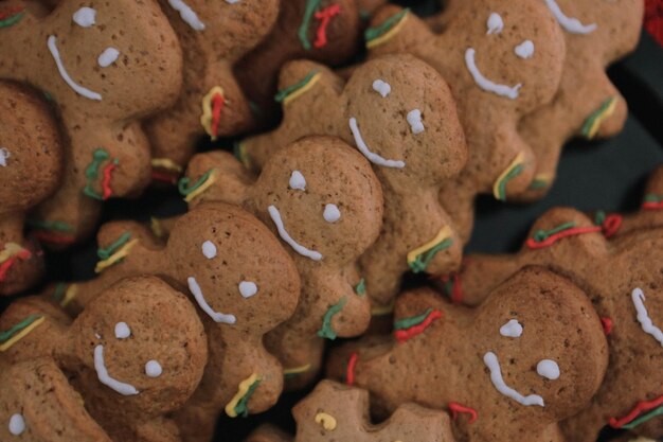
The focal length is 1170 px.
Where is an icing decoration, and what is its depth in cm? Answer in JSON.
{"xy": [66, 74], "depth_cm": 33.2}
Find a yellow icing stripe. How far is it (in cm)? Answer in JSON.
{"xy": [430, 244], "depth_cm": 34.8}
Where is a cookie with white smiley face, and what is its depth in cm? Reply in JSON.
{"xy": [312, 236], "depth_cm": 33.2}
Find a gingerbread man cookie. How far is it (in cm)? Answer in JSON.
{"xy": [393, 148], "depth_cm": 33.6}
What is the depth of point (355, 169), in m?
0.330
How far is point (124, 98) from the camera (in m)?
0.333
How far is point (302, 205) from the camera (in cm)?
32.9
